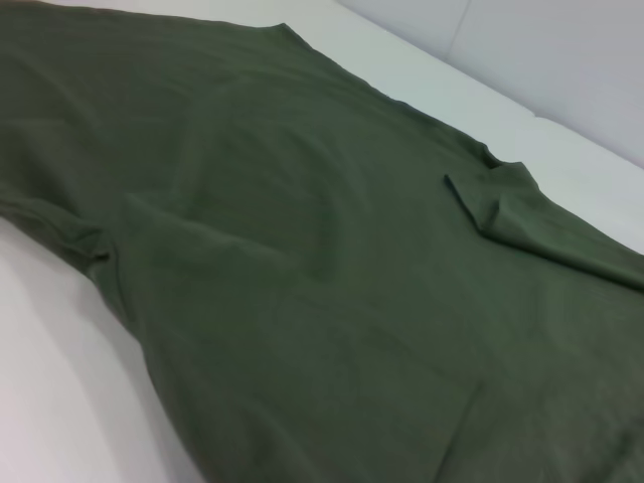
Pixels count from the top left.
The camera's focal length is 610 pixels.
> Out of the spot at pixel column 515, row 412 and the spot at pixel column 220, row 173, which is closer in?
The spot at pixel column 515, row 412
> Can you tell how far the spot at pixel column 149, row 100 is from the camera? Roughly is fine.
0.51 meters
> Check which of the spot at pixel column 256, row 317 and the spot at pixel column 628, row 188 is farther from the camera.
The spot at pixel column 628, row 188
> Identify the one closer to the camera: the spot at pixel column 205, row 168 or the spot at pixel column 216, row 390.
The spot at pixel column 216, row 390
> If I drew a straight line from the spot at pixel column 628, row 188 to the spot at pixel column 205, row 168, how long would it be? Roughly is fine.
0.54 meters
